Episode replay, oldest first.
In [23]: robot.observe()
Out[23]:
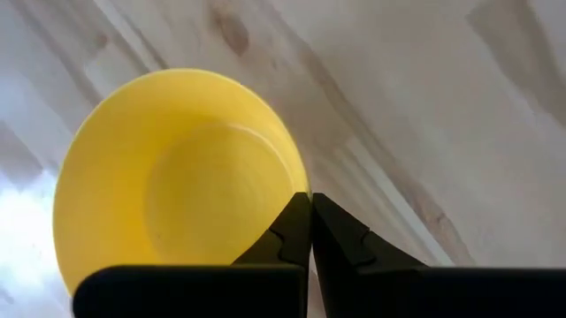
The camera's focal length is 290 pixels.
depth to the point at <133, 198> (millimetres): 156
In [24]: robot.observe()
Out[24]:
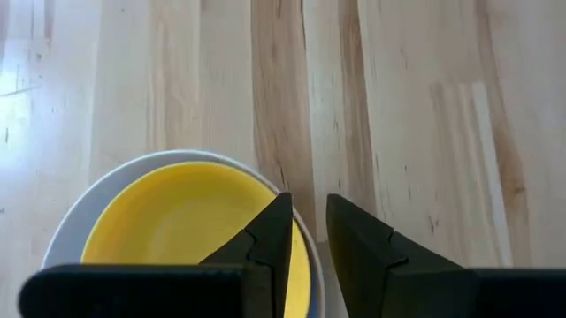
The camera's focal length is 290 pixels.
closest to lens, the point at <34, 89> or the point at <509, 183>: point at <509, 183>
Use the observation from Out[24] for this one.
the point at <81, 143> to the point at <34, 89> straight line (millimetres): 70
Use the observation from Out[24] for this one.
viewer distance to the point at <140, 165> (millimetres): 164
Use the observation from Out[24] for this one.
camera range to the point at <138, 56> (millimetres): 242
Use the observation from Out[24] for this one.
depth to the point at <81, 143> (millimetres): 233
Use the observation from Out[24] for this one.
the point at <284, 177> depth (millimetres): 214
